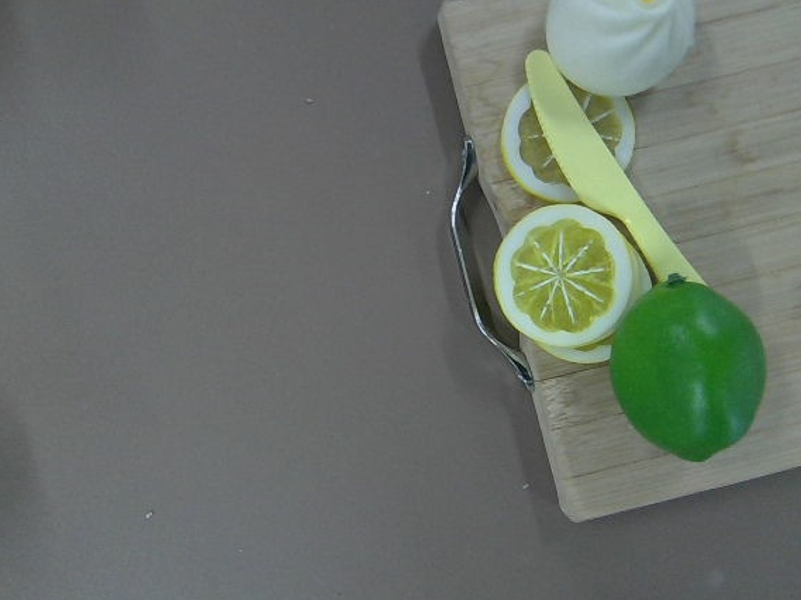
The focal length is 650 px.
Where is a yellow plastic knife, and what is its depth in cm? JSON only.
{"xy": [587, 162], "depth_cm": 27.7}
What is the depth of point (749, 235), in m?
0.29
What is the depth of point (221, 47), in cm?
30.4
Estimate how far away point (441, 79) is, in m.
0.30
